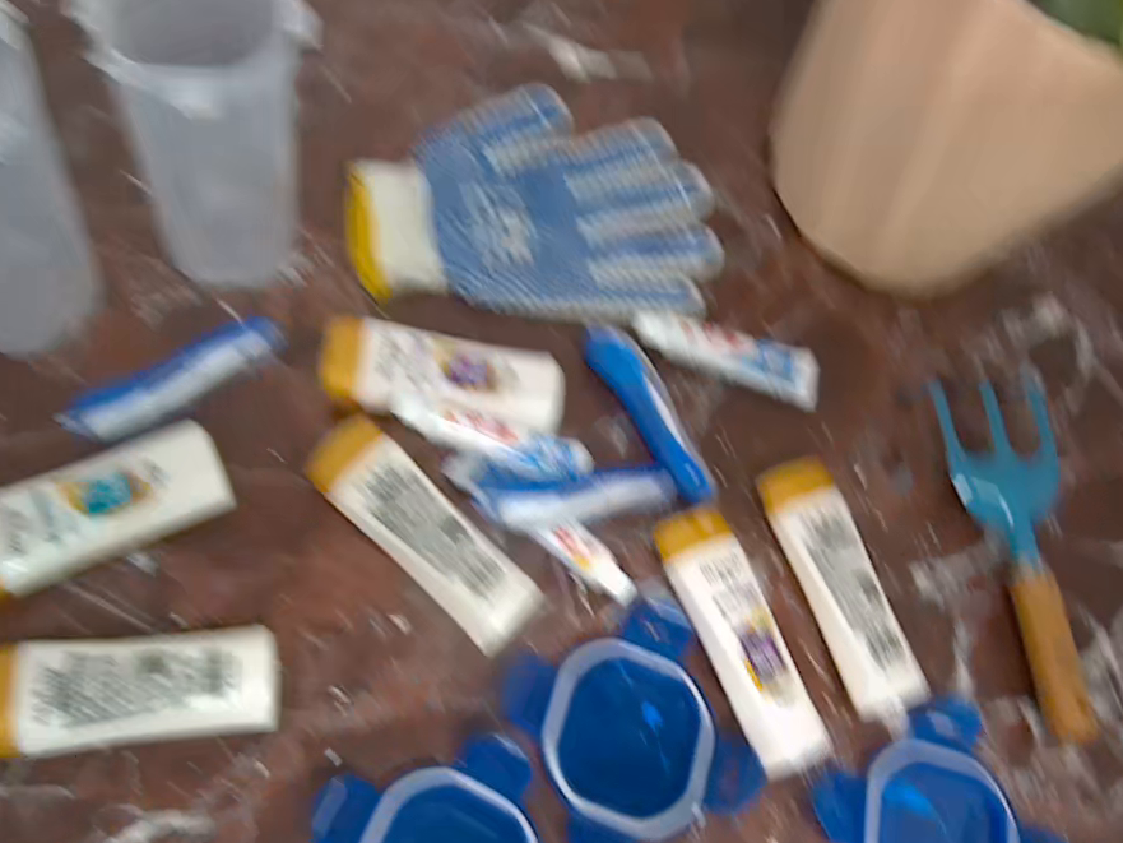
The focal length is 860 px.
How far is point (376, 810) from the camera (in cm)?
37.4
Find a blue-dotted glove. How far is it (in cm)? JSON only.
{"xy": [527, 218], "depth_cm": 50.2}
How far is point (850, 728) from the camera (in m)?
0.43
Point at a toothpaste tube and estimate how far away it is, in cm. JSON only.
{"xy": [144, 398], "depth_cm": 41.4}
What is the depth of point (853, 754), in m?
0.43
